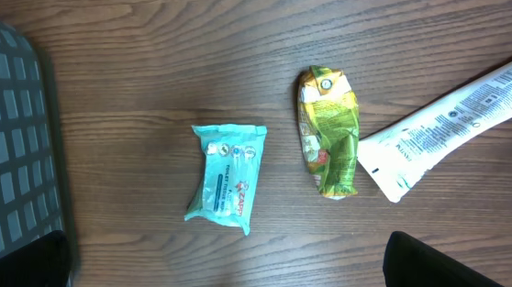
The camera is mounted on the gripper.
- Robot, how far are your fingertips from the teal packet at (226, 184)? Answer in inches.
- The teal packet at (226, 184) is 9.6 in away.
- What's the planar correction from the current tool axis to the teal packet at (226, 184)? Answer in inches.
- To center the teal packet at (226, 184) on the tool axis, the gripper moves 0.2 in to the right and 4.7 in down.
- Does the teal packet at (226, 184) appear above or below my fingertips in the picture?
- In the picture, the teal packet at (226, 184) is above the fingertips.
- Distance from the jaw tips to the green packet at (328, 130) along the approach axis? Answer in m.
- That'd be 0.208 m.
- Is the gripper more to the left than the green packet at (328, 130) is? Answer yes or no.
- yes
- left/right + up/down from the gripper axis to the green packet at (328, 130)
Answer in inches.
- You'd move 4.3 in to the right and 2.0 in down.
